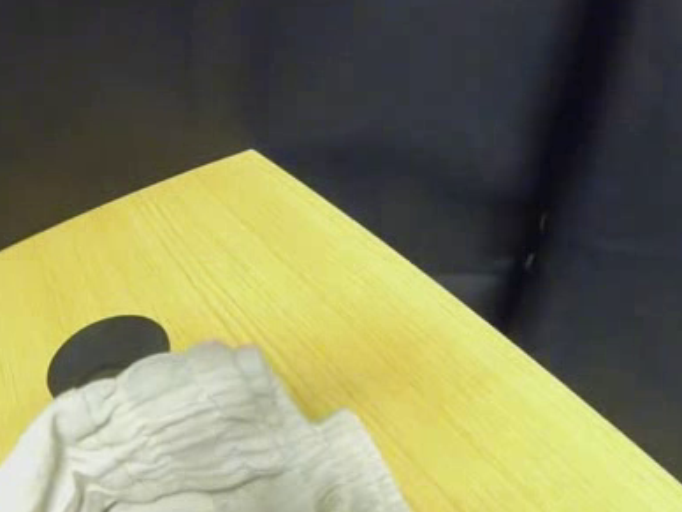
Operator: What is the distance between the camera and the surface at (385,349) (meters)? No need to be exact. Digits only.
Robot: 0.25
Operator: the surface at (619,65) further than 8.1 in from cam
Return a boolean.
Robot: True
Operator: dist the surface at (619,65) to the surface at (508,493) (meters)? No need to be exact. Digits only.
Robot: 0.28
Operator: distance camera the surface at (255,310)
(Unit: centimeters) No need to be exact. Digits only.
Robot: 27
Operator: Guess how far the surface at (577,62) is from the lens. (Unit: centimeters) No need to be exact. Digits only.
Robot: 32
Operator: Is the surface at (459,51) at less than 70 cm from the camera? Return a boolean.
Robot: True
